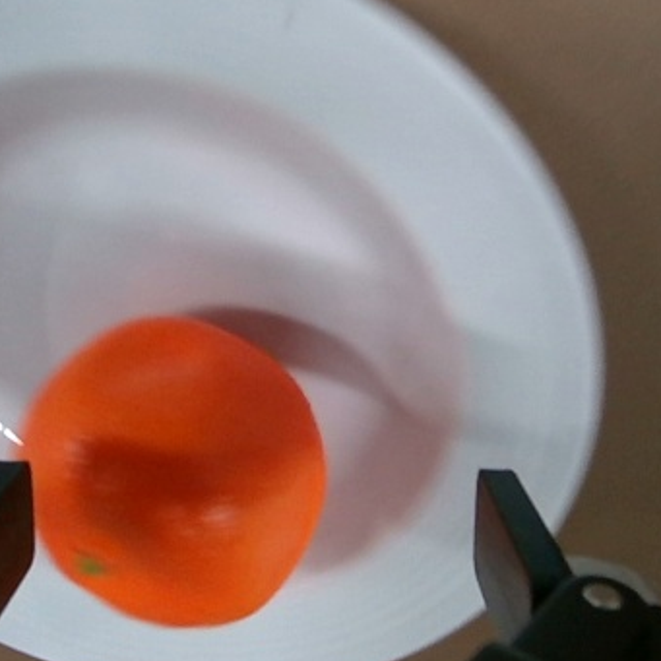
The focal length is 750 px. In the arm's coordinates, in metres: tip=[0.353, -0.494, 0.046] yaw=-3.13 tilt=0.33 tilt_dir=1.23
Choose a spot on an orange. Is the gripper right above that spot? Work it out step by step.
Orange: pixel (175, 472)
Going straight down, the gripper lands at: (255, 509)
Gap right in the picture ≈ -0.015 m
Gap up in the picture ≈ 0.014 m
Picture right, in the arm's axes = (cos(yaw), sin(yaw)) = (cos(-3.13), sin(-3.13)) = (-1.000, -0.012)
Picture up, in the arm's axes = (-sin(yaw), cos(yaw)) = (0.012, -1.000)
Move = gap right * picture right + gap up * picture up = -0.015 * (-1.000, -0.012) + 0.014 * (0.012, -1.000) = (0.015, -0.014) m
Target = tip + move = (0.353, -0.494) + (0.015, -0.014) = (0.368, -0.508) m
Length of the move = sqrt(0.015^2 + (-0.014)^2) = 0.021 m
Lined up (within 0.02 m)? 0.021 >= 0.02, so no
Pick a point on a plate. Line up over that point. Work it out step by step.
Plate: pixel (161, 80)
Going straight down, the gripper lands at: (255, 509)
Gap right in the picture ≈ -0.023 m
Gap up in the picture ≈ 0.086 m
Picture right, in the arm's axes = (cos(yaw), sin(yaw)) = (cos(-3.13), sin(-3.13)) = (-1.000, -0.012)
Picture up, in the arm's axes = (-sin(yaw), cos(yaw)) = (0.012, -1.000)
Move = gap right * picture right + gap up * picture up = -0.023 * (-1.000, -0.012) + 0.086 * (0.012, -1.000) = (0.024, -0.086) m
Target = tip + move = (0.353, -0.494) + (0.024, -0.086) = (0.377, -0.580) m
Length of the move = sqrt(0.024^2 + (-0.086)^2) = 0.089 m
Lined up already (within 0.02 m)? 0.089 >= 0.02, so no
